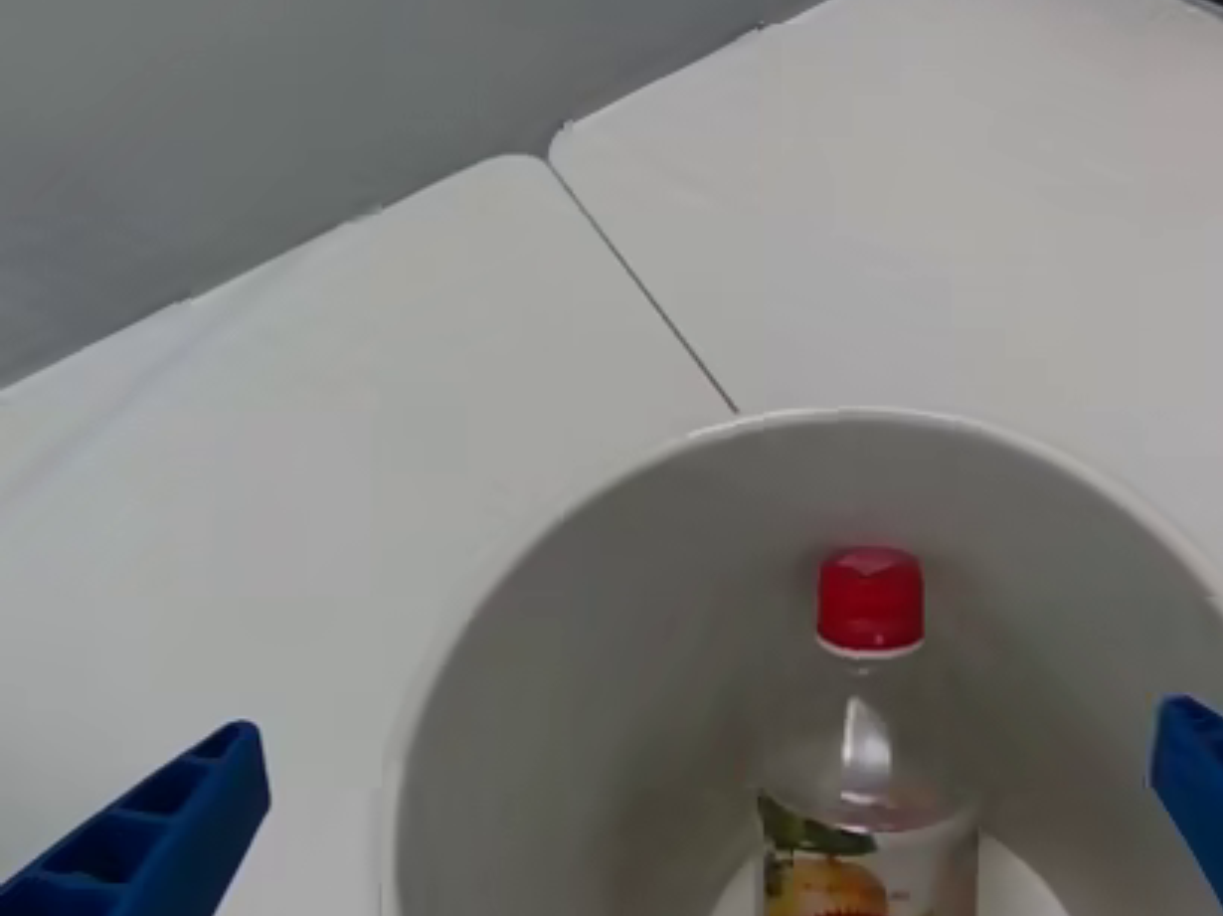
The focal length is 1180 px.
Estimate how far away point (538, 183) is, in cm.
80.4
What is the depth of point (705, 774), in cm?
43.1
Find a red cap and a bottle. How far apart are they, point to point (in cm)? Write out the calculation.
Red cap: pixel (866, 595), depth ≈ 34.2 cm
Bottle: pixel (866, 860), depth ≈ 32.9 cm
Offset in the image plane ≈ 7.3 cm
Depth offset = 34.2 - 32.9 = 1.3 cm
Distance = √(offset in the image plane² + depth offset²) = √(7.3² + 1.3²) = 7.4 cm
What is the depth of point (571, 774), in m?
0.360
